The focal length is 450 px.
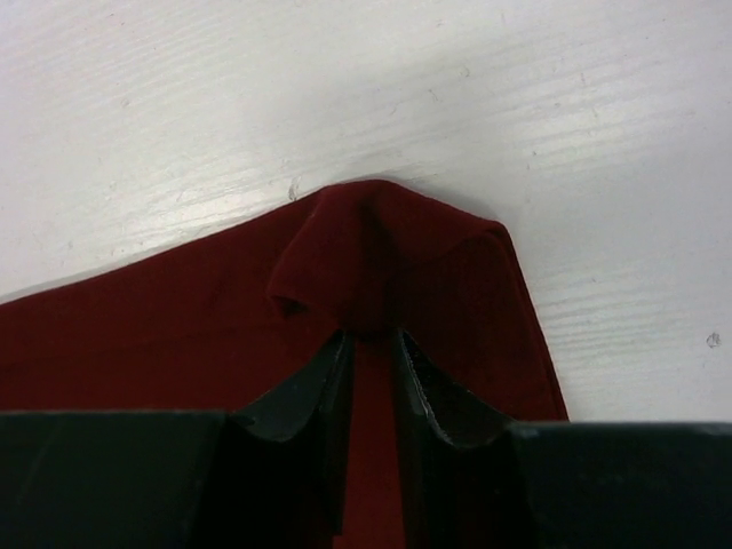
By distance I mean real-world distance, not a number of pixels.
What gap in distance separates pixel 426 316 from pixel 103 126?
130mm

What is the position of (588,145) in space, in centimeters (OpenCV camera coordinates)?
(6.3, -4.0, 13.2)

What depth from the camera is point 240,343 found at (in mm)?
169

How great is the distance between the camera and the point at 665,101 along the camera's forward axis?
0.125 m

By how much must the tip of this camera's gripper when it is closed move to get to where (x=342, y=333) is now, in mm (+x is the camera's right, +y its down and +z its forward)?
(-8, -2, -15)

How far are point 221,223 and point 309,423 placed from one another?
0.347ft

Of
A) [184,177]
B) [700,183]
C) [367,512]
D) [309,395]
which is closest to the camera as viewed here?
[309,395]

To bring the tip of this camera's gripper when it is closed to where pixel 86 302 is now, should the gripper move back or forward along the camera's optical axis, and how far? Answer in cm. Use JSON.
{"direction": "forward", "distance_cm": 2.4}

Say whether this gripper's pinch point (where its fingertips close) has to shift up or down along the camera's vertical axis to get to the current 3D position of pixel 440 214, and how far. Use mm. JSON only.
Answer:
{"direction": "up", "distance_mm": 39}

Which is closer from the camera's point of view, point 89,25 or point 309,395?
point 309,395

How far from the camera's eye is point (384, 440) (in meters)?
0.171

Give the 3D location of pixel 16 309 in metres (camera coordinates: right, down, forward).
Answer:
(-0.145, 0.011, 0.180)

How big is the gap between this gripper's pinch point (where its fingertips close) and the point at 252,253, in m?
0.050

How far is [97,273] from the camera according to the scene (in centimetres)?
17.2

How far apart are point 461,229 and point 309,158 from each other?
0.178 ft

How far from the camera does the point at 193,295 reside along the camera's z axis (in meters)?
0.164

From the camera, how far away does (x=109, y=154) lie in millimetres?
158

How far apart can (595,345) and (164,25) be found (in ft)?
0.573

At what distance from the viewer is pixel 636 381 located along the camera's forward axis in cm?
14.9

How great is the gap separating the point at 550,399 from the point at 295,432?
118 millimetres

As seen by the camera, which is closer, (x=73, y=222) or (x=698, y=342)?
(x=698, y=342)

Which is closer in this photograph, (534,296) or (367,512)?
(534,296)

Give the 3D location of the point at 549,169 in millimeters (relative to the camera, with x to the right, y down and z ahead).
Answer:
(53, -34, 135)

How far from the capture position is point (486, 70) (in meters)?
0.131

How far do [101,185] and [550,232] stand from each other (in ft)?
0.516

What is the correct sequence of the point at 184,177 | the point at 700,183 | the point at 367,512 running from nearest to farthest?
the point at 700,183 < the point at 184,177 < the point at 367,512

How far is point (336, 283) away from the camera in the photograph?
14.4 centimetres
